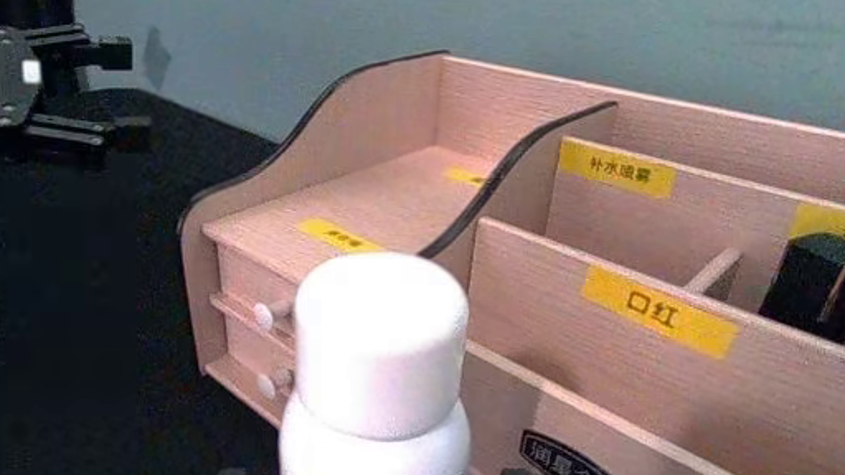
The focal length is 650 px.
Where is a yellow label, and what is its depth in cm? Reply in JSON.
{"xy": [632, 300], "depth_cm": 22.2}
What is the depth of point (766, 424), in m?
0.204
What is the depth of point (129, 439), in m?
0.299
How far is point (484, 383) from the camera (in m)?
0.208
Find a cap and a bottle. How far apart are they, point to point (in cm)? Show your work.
Cap: at (378, 317), depth ≈ 12.4 cm
Bottle: at (375, 429), depth ≈ 13.0 cm
Offset across the image ≈ 2.3 cm
Depth offset = 13.0 - 12.4 = 0.6 cm
Total distance = sqrt(offset across the image^2 + depth offset^2) = sqrt(2.3^2 + 0.6^2) = 2.4 cm
